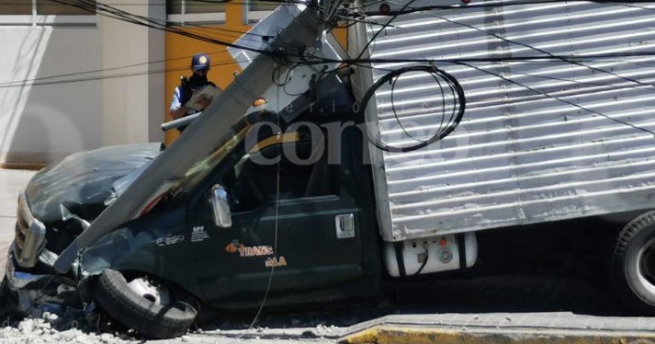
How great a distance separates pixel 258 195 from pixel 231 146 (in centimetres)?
44

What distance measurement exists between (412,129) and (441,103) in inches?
11.4

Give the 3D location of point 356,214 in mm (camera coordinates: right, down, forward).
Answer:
(222, 321, 7991)

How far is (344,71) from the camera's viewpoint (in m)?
8.19

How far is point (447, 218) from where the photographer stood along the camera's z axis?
795cm

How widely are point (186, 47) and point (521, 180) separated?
7.89m

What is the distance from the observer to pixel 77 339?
25.6 ft

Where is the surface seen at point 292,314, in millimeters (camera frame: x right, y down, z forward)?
(-274, 1118, 8425)

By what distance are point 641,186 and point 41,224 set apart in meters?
4.47

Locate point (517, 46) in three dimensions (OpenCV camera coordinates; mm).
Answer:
(1419, -935, 7854)

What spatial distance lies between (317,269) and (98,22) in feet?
29.7

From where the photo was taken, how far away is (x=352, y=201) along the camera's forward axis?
26.2 feet

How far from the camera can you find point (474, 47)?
25.8 feet

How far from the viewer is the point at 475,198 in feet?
26.0

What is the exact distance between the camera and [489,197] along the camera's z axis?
793 centimetres

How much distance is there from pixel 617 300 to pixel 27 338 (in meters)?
4.50

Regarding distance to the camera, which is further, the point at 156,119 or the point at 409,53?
the point at 156,119

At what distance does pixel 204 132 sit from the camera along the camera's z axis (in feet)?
26.2

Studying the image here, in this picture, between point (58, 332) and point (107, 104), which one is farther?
point (107, 104)

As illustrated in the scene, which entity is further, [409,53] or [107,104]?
[107,104]

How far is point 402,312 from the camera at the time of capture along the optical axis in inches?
336
